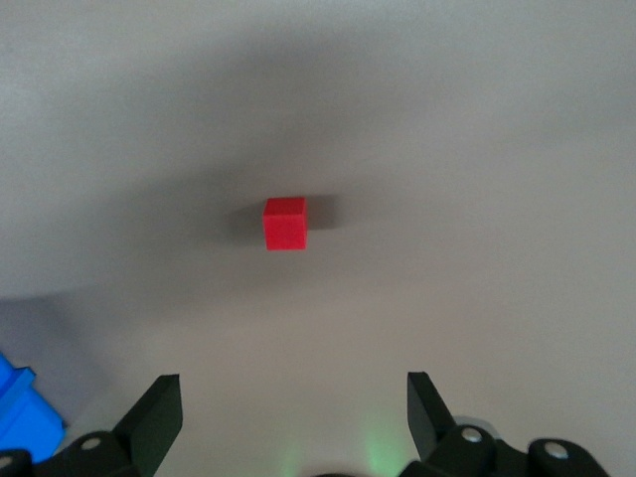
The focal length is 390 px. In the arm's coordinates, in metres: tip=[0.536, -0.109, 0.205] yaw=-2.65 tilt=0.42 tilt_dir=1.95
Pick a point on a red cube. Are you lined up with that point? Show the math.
Red cube: pixel (285, 213)
Spot straight below the gripper: (316, 187)
Error right in the picture: about -0.025 m
Error up in the picture: about -0.011 m
Picture right, in the arm's axes = (cos(yaw), sin(yaw)) = (cos(-2.65), sin(-2.65)) = (-0.882, -0.472)
Picture up, in the arm's axes = (-sin(yaw), cos(yaw)) = (0.472, -0.882)
Move = error right * picture right + error up * picture up = -0.025 * (-0.882, -0.472) + (-0.011) * (0.472, -0.882) = (0.017, 0.022) m
Target = tip + move = (0.536, -0.109) + (0.017, 0.022) = (0.553, -0.087) m
Distance to move = sqrt(0.017^2 + 0.022^2) = 0.028 m
Lined up (within 0.02 m)? 0.028 >= 0.02, so no
